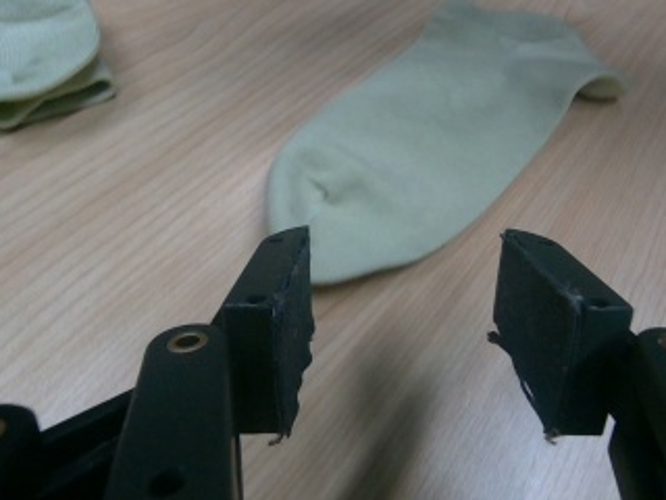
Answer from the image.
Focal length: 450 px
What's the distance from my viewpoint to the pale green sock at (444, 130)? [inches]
Looks like 7.1 inches.
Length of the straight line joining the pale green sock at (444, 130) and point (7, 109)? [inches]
About 6.3 inches.
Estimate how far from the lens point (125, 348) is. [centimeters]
Roughly 12.6 centimeters.
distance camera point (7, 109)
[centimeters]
It's about 16.5 centimeters away.
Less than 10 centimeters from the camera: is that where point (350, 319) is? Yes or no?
no
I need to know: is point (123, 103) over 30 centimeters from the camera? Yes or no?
no
